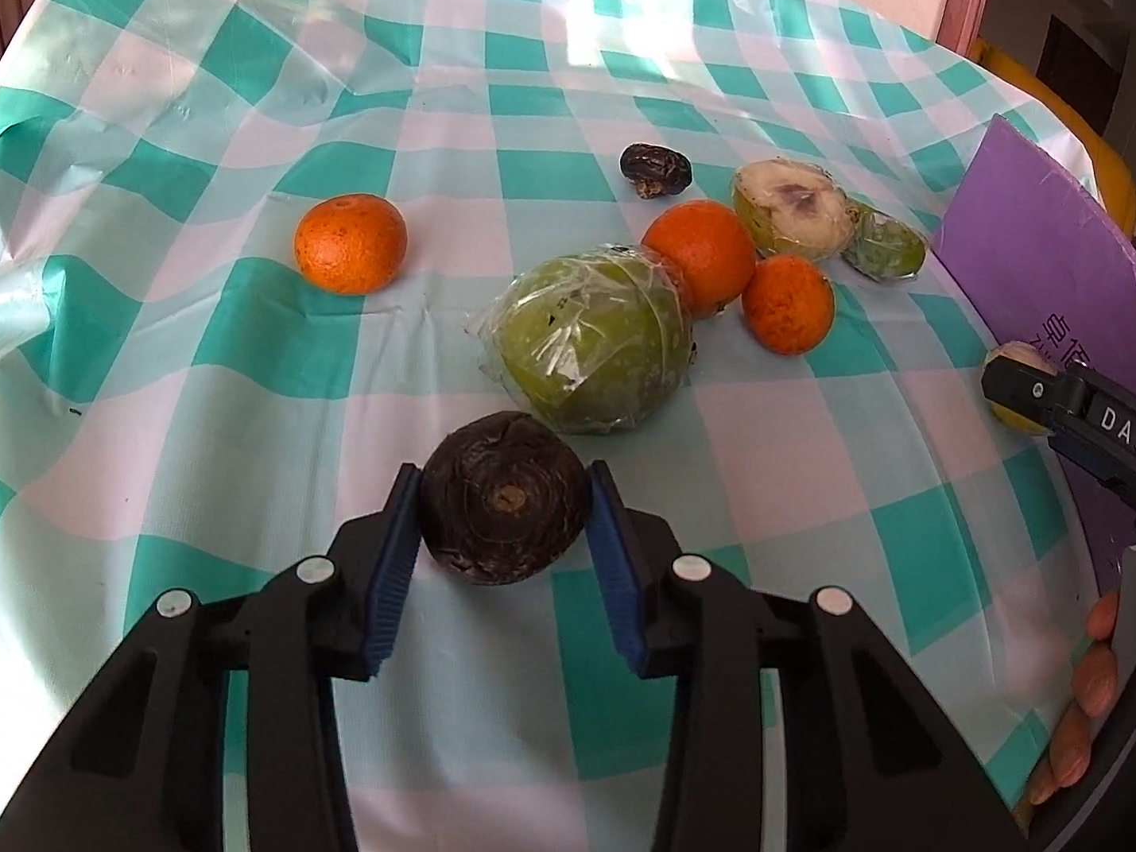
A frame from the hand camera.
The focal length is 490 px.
Measured side to side, is the dark brown wrinkled round fruit near 505,493 larger than 90 millimetres?
Options: Yes | No
Answer:
No
90 millimetres wide hole, the green fruit near 589,334 pass or not
Options: Yes | No
Answer:
Yes
Of the two, the small dark dried fruit near 656,170 and the dark brown wrinkled round fruit near 505,493, which one is farther back?
Options: the dark brown wrinkled round fruit | the small dark dried fruit
Answer:
the small dark dried fruit
The green fruit near 589,334 — depth?
Options: 131 millimetres | 62 millimetres
Answer:
131 millimetres
If I drew a straight line from the green fruit near 589,334 to the small dark dried fruit near 656,170, how long would it be?
Options: 270 millimetres | 129 millimetres | 563 millimetres
Answer:
129 millimetres
